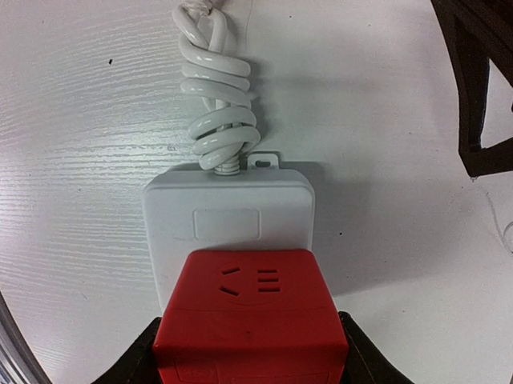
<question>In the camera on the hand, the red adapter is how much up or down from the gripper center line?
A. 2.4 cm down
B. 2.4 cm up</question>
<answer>B</answer>
